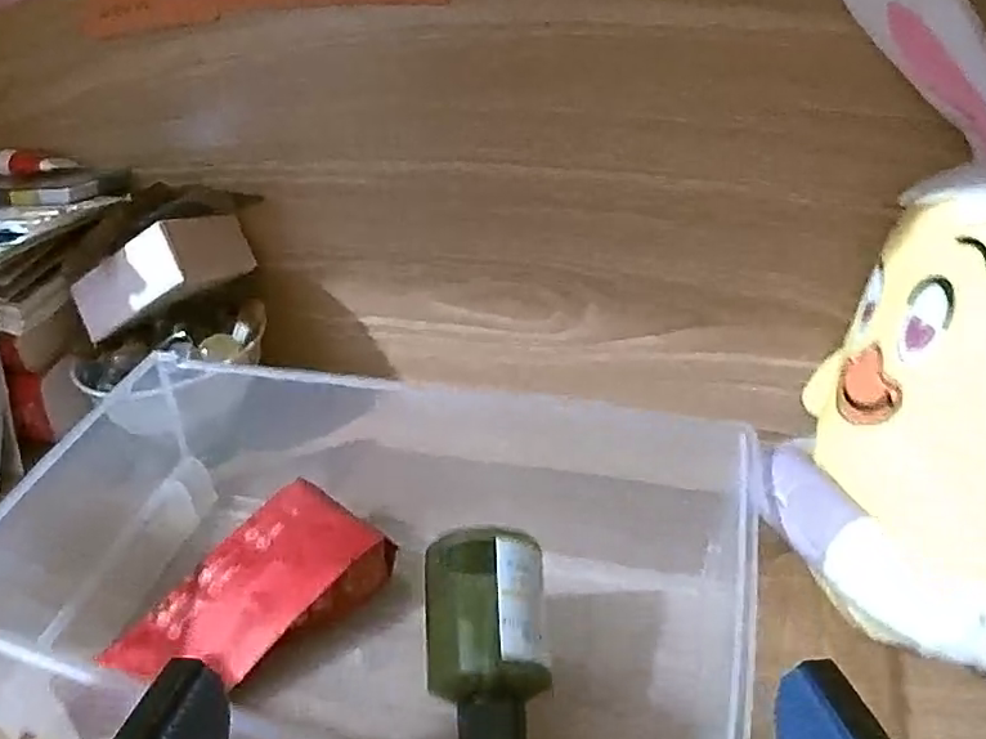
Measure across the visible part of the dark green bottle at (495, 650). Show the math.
Physical span ≈ 3.7 cm
Edges: (428, 653), (545, 649)
Span in pixels = √((545 − 428)² + (653 − 649)²) = 117 px
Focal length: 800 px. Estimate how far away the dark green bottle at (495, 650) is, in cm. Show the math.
Depth = focal length × physical span / span in pixels = 800 × 3.7 / 117 = 25.3 cm
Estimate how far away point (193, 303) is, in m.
0.40
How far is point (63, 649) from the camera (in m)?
0.28
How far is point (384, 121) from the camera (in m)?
0.35
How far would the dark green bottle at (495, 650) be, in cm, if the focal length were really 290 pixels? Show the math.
Depth = focal length × physical span / span in pixels = 290 × 3.7 / 117 = 9.2 cm
